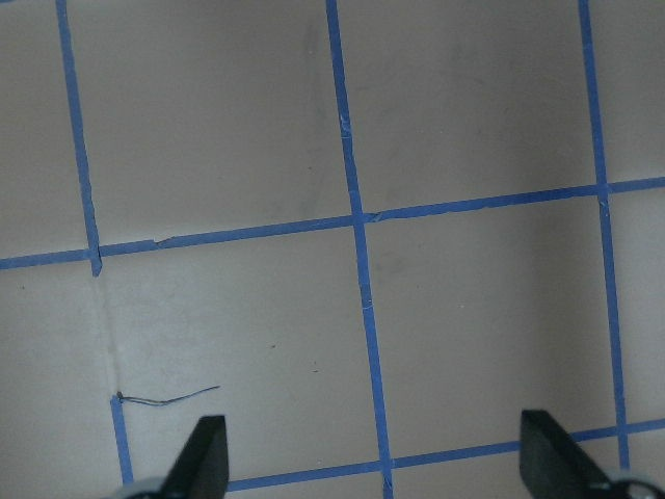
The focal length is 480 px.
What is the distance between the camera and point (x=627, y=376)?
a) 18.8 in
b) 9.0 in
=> a
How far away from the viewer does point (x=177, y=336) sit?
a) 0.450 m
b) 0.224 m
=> a
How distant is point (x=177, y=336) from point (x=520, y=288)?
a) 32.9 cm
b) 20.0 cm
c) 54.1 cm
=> a
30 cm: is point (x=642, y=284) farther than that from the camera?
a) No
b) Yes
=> b
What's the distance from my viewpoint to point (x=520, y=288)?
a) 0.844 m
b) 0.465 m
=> b
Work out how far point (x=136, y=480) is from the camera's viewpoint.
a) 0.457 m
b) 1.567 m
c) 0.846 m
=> a
